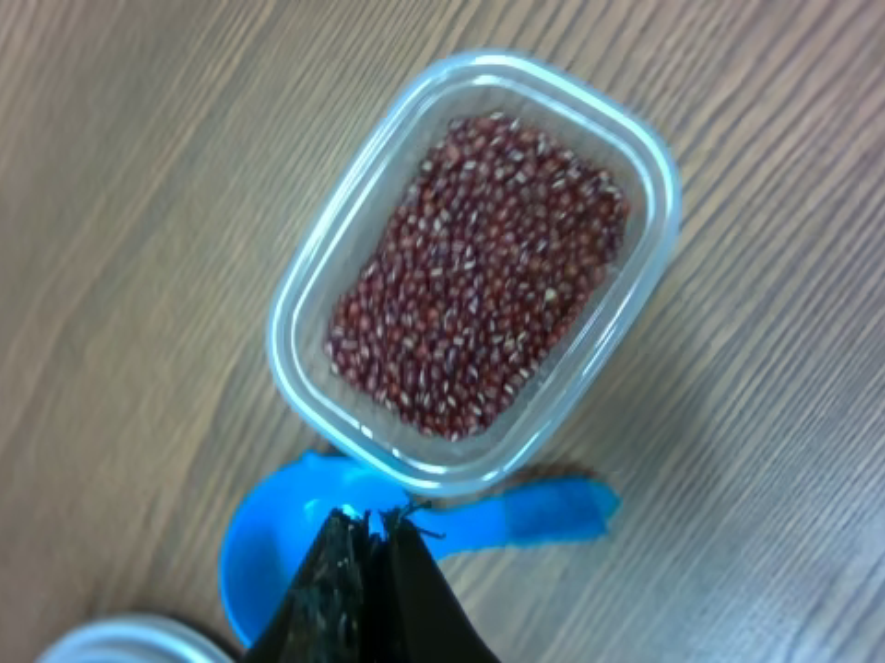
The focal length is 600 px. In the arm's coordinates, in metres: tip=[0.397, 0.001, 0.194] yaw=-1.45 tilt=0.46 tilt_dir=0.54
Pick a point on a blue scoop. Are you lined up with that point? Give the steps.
Blue scoop: pixel (554, 512)
Where the gripper would land: (460, 406)
Offset right in the picture ~ 0.042 m
Offset up in the picture ~ -0.051 m
Picture right, in the arm's axes = (cos(yaw), sin(yaw)) = (cos(-1.45), sin(-1.45)) = (0.121, -0.993)
Picture up, in the arm's axes = (-sin(yaw), cos(yaw)) = (0.993, 0.121)
Move = offset right * picture right + offset up * picture up = 0.042 * (0.121, -0.993) + (-0.051) * (0.993, 0.121) = (-0.046, -0.048) m
Target = tip + move = (0.397, 0.001) + (-0.046, -0.048) = (0.351, -0.047) m
Length of the move = sqrt((-0.046)**2 + (-0.048)**2) = 0.066 m
Lined up (within 0.02 m)? 0.066 >= 0.02, so no
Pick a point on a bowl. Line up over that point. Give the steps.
Bowl: pixel (483, 81)
Where the gripper would land: (460, 406)
Offset right in the picture ~ 0.009 m
Offset up in the picture ~ 0.128 m
Picture right, in the arm's axes = (cos(yaw), sin(yaw)) = (cos(-1.45), sin(-1.45)) = (0.121, -0.993)
Picture up, in the arm's axes = (-sin(yaw), cos(yaw)) = (0.993, 0.121)
Move = offset right * picture right + offset up * picture up = 0.009 * (0.121, -0.993) + 0.128 * (0.993, 0.121) = (0.128, 0.007) m
Target = tip + move = (0.397, 0.001) + (0.128, 0.007) = (0.525, 0.008) m
Length of the move = sqrt(0.128**2 + 0.007**2) = 0.128 m
Lined up before the move (within 0.02 m)? 0.128 >= 0.02, so no
